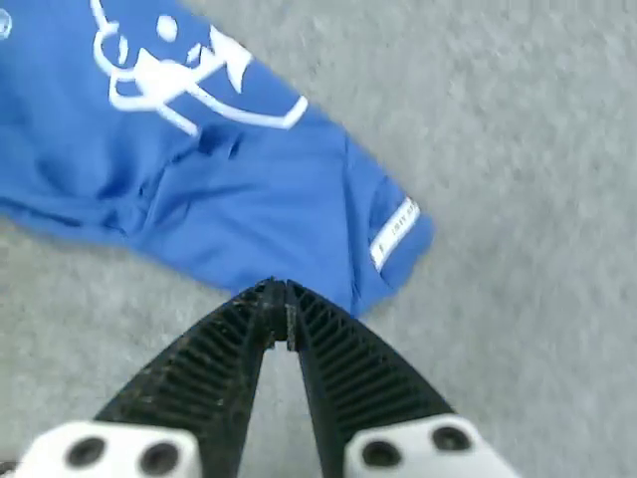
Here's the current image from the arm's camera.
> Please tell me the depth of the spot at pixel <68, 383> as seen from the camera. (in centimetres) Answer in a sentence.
The spot at pixel <68, 383> is at a depth of 26.7 centimetres.
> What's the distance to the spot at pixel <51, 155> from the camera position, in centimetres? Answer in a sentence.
The distance from the camera to the spot at pixel <51, 155> is 24.6 centimetres.
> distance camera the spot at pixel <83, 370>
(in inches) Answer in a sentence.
The spot at pixel <83, 370> appears at a camera distance of 10.6 inches.
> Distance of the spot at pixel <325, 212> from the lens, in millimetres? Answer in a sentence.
Relative to the camera, the spot at pixel <325, 212> sits at a depth of 262 millimetres.
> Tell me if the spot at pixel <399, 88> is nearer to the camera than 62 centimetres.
yep
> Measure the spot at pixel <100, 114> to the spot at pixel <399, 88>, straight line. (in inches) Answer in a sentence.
The distance from the spot at pixel <100, 114> to the spot at pixel <399, 88> is 7.1 inches.
